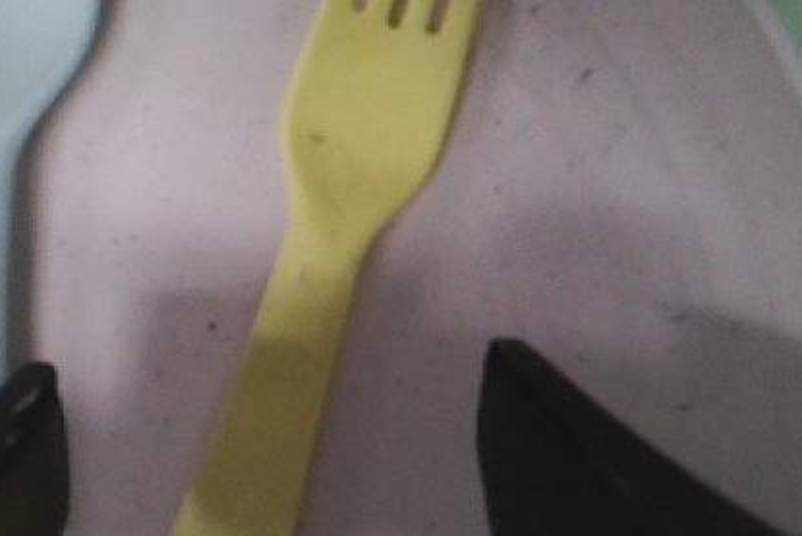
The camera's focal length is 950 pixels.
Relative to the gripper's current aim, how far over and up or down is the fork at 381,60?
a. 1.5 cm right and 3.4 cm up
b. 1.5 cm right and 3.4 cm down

a

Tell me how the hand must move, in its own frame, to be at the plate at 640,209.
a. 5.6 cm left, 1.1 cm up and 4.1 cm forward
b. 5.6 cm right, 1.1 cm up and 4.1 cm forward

b

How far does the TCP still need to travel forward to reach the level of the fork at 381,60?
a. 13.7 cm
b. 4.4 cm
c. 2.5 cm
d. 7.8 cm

b

